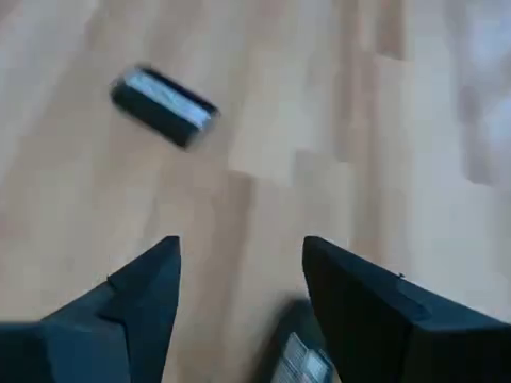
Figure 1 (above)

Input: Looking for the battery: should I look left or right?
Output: left
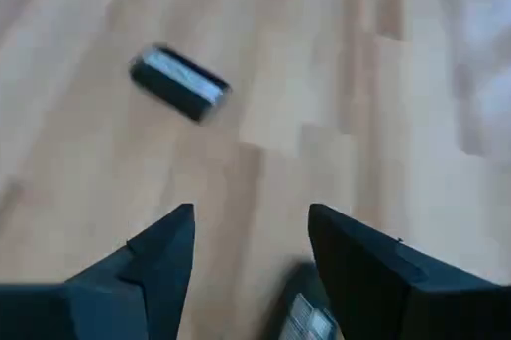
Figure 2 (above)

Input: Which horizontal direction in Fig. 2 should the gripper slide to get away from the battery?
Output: right
